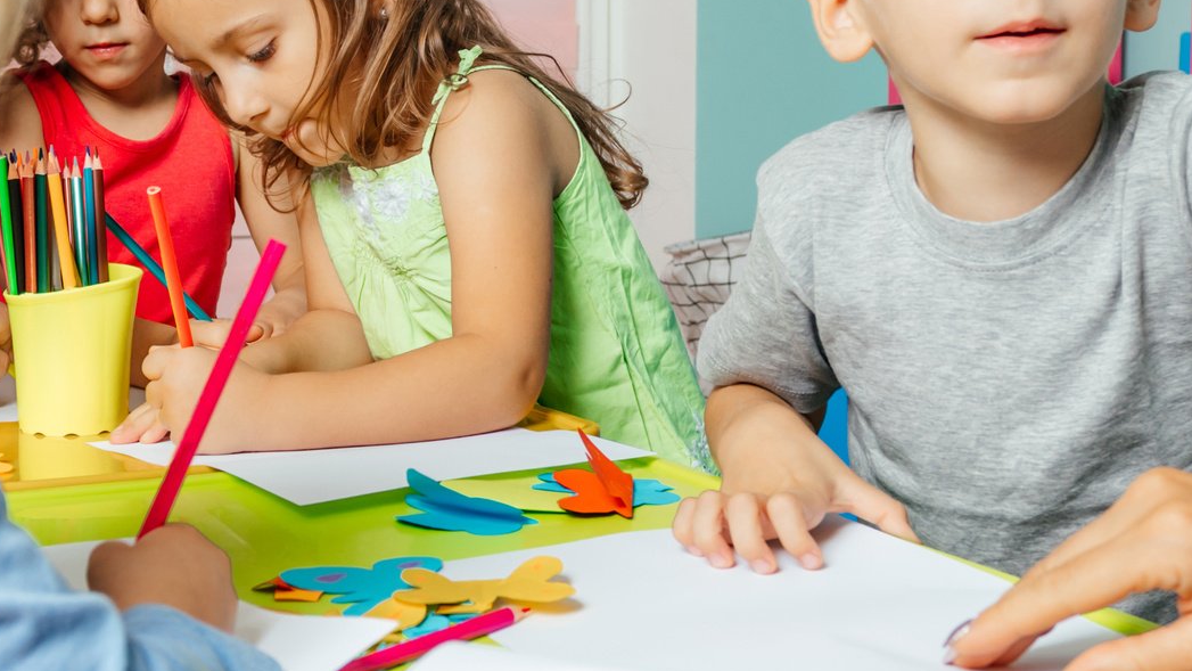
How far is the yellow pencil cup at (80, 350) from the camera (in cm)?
114.3
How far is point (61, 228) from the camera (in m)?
1.141
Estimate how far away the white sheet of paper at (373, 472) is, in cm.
103.9
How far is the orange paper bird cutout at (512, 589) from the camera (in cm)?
73.2
